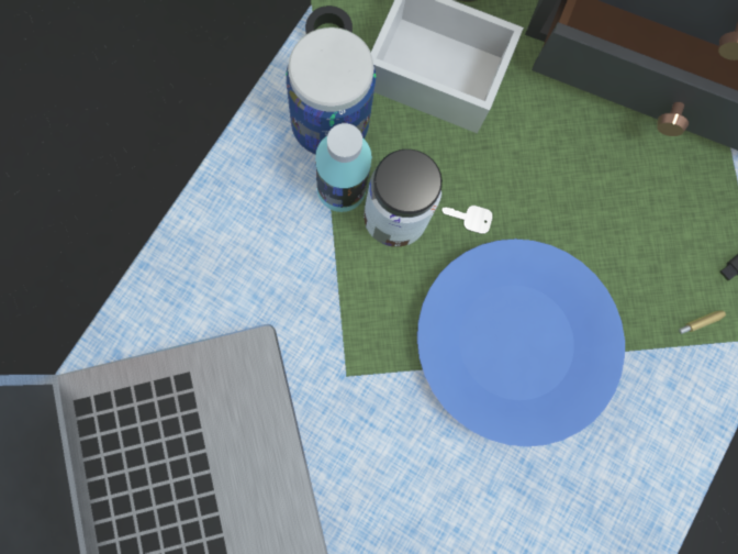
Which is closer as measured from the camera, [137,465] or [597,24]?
[137,465]

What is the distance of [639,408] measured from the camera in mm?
665

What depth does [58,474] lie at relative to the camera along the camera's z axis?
58.7 cm

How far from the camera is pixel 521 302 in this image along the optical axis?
673mm

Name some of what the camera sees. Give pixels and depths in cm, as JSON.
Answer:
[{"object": "plate", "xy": [521, 343], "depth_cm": 66.5}, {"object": "bin", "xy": [443, 57], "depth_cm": 72.3}, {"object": "bottle", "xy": [343, 168], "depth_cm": 58.8}, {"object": "plug", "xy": [703, 321], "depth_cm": 67.5}]

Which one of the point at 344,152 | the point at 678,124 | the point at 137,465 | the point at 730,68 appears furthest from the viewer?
the point at 730,68

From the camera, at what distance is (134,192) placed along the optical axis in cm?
141.1

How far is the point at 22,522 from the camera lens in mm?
529

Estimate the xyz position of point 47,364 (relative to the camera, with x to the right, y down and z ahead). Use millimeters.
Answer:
(-645, 175, 1327)

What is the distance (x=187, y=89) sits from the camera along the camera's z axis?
146.6 cm

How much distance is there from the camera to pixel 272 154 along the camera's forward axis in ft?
2.277

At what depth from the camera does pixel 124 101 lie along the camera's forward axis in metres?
1.451

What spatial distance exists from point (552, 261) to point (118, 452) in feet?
1.479

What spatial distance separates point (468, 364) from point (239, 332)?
0.727 feet

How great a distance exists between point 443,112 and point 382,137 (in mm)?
66

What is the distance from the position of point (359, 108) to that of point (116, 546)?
1.472 feet

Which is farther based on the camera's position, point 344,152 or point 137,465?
point 137,465

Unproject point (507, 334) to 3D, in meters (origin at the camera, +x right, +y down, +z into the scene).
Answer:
(0.135, 0.056, 0.666)
